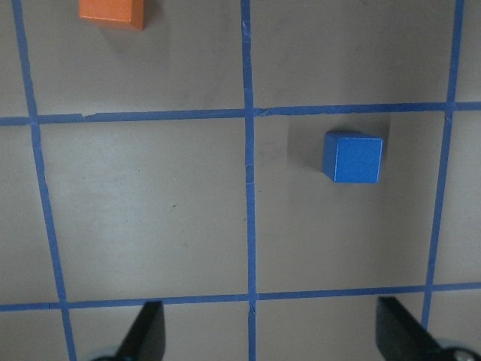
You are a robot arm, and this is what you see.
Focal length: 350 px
The gripper's remaining advance to be level with the blue block at (351, 161) is twenty-two centimetres.
The lateral shift required before the jaws line up with the blue block at (351, 161) is ten centimetres to the right.
